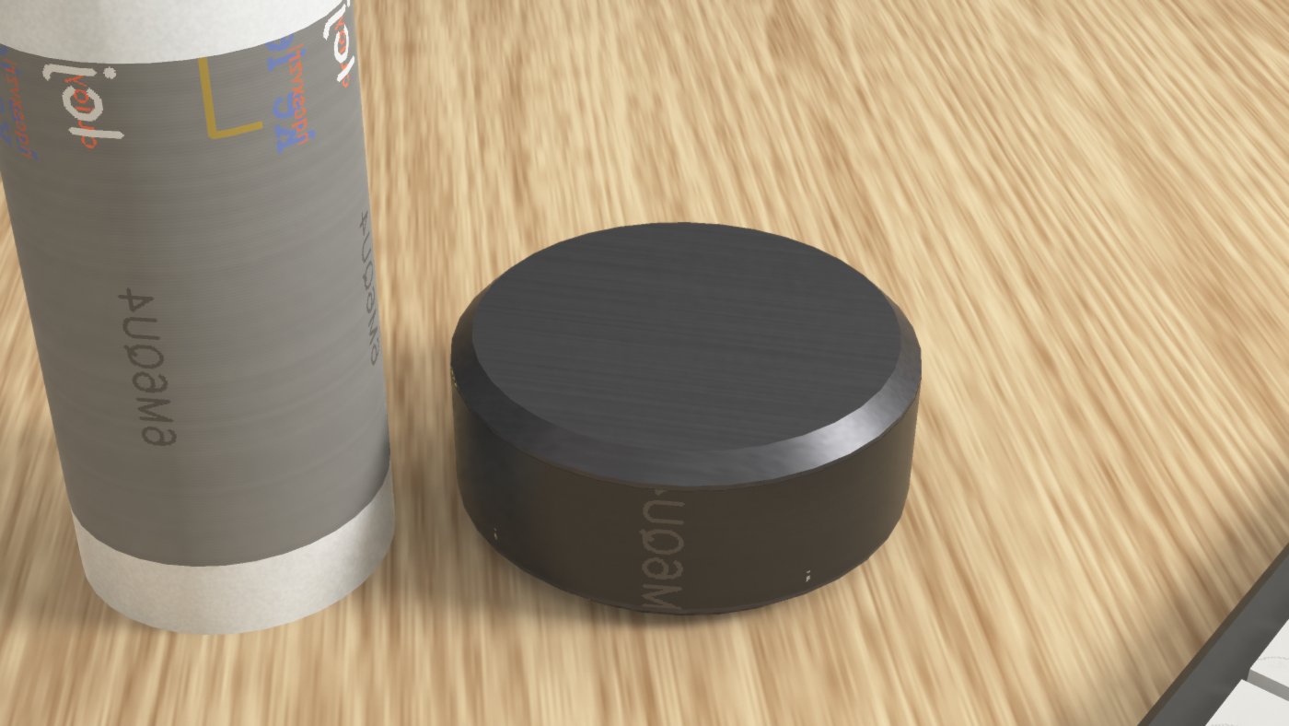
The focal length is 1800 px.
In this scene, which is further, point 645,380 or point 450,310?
point 450,310

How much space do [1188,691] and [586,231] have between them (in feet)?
0.64

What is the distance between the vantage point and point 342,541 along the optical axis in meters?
0.31

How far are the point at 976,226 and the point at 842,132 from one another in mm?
57

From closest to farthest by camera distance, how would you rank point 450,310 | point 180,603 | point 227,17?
point 227,17, point 180,603, point 450,310

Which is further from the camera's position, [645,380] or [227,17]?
[645,380]

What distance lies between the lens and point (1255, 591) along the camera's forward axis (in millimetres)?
297

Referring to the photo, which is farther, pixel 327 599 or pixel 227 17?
pixel 327 599

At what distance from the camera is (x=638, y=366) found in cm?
31.2

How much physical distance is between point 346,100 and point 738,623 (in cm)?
11.0

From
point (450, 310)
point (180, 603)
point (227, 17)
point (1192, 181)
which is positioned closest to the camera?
point (227, 17)

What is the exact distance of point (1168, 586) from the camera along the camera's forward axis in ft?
1.04

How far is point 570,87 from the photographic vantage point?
49.2 centimetres

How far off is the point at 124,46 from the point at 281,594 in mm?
101

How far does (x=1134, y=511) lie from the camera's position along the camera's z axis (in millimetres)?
336

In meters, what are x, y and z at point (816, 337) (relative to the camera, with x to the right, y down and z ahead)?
(0.031, -0.005, 0.321)

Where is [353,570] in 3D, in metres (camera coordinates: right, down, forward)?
(-0.051, 0.036, 0.313)

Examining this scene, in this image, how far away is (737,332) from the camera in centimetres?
32.2

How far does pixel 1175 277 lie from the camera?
1.341 feet

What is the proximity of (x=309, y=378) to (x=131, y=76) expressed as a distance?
5.9 cm

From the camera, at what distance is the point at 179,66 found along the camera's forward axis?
0.819 ft

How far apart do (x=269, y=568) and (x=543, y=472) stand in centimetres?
4.9

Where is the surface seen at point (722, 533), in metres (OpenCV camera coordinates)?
(0.013, 0.028, 0.296)
